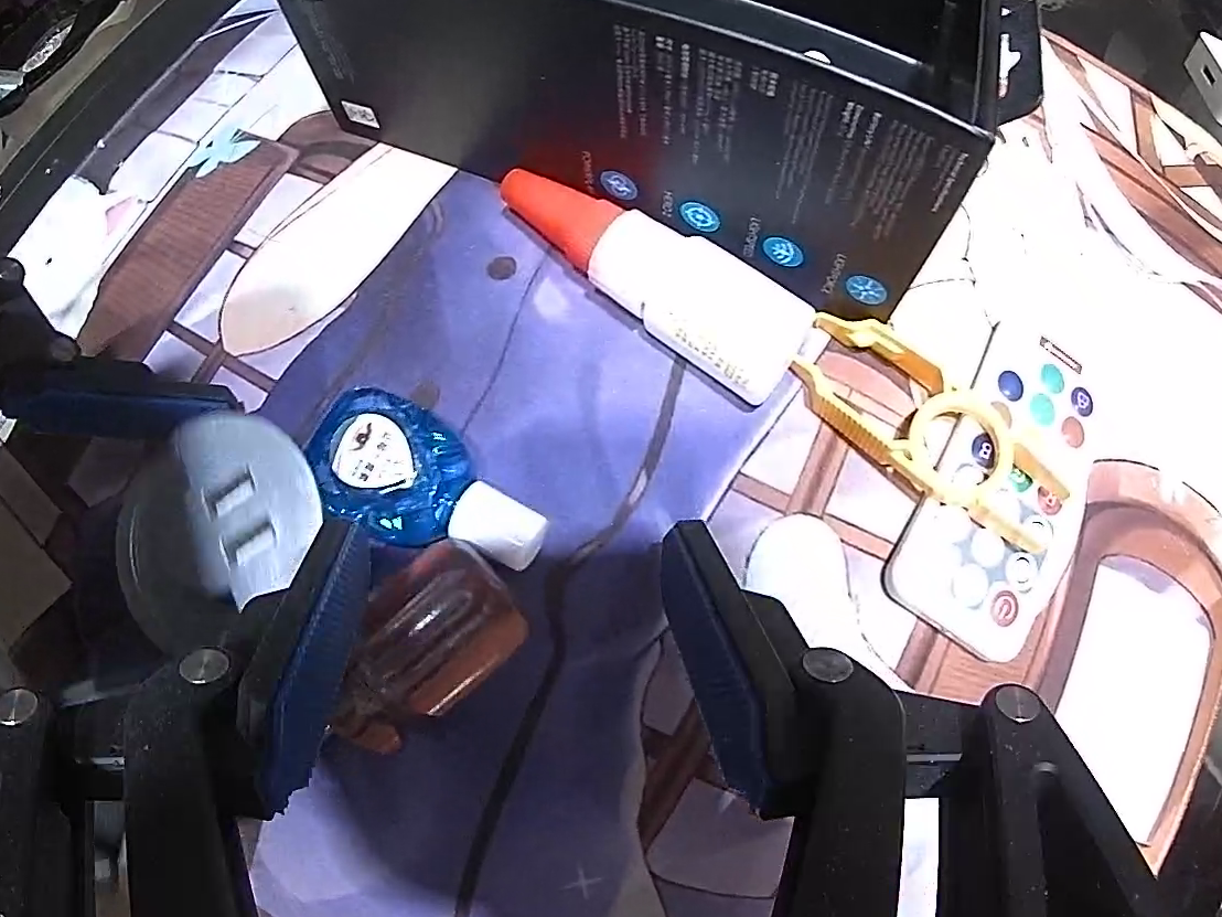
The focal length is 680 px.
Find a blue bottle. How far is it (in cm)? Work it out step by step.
Position in the image: (387, 462)
Opposite edges: (317, 429), (539, 547)
Span in the image = sqrt((539 - 317)^2 + (547 - 429)^2) = 251 px
True span: about 5.6 cm
Distance from the camera = focal length * true span / span in the image = 680 * 5.6 / 251 = 15.2 cm
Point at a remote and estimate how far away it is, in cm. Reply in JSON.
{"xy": [952, 572], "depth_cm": 12.1}
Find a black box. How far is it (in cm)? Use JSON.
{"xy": [700, 44], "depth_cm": 10.8}
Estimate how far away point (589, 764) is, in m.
0.123
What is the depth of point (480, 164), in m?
0.184
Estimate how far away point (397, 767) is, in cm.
12.8
